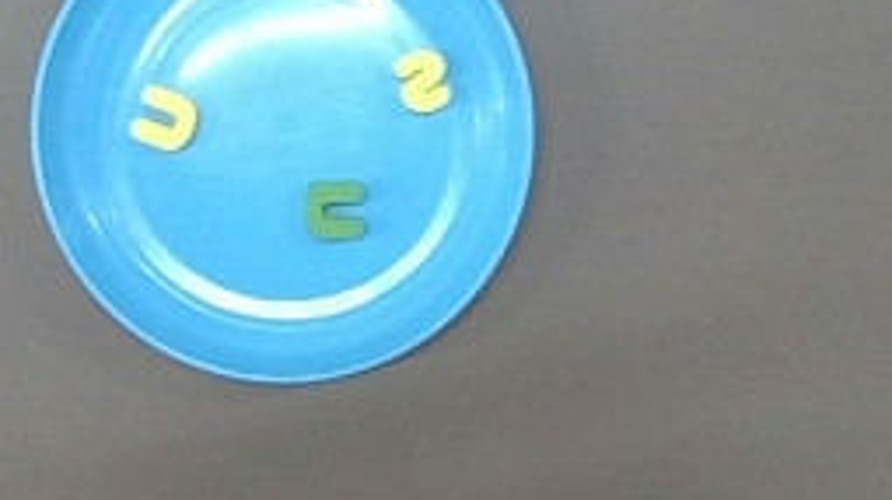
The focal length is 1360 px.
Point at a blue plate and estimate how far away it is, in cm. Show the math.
Position in the image: (285, 145)
Edge pixels: (33, 132), (533, 132)
Apparent size = 533 − 33 = 500 px
Real size ≈ 19.7 cm
Distance from the camera = focal length × real size / apparent size = 1360 × 19.7 / 500 = 53.6 cm
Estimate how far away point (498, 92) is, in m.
0.54
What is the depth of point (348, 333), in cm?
54.9
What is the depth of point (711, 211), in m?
0.56
